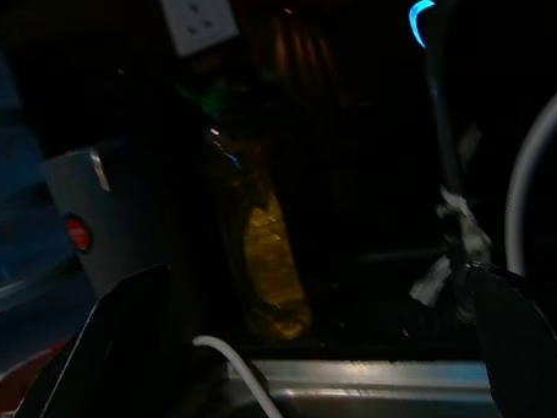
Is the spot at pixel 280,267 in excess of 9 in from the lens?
Yes.
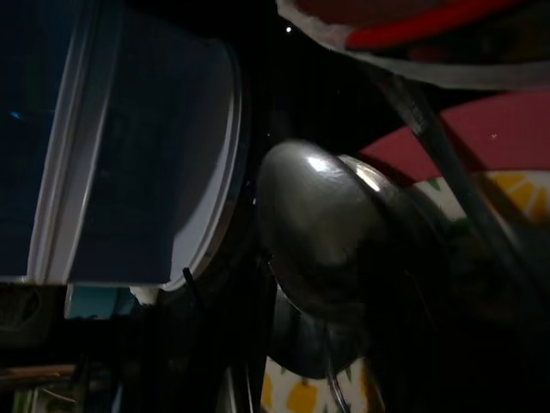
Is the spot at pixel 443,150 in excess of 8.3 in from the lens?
No.
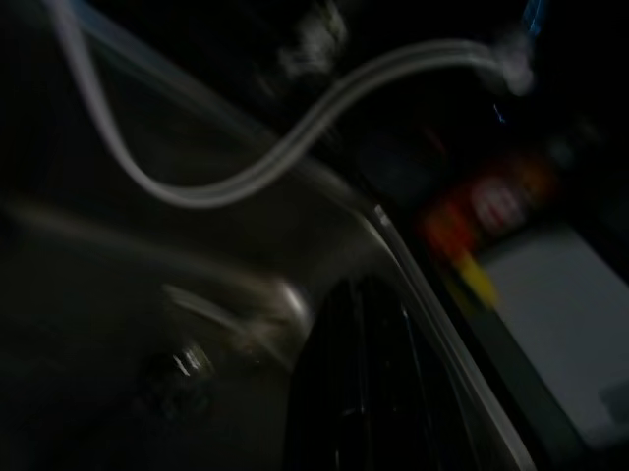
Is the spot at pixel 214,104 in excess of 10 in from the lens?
Yes.
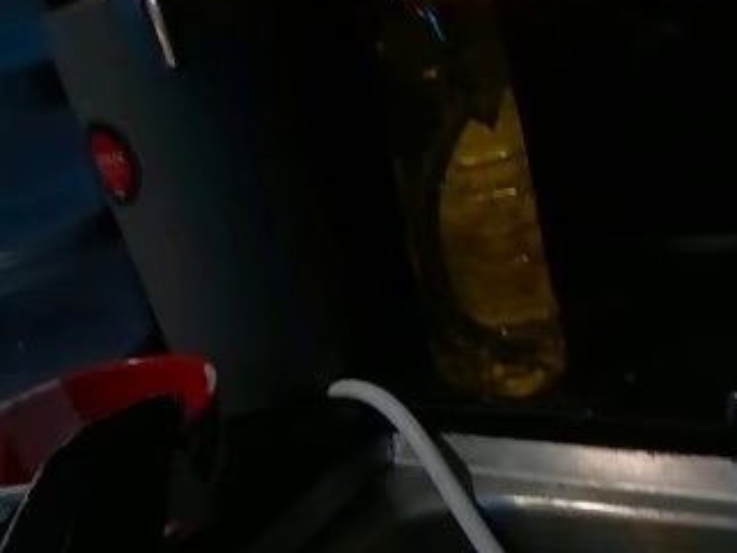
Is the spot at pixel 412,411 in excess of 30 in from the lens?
No.
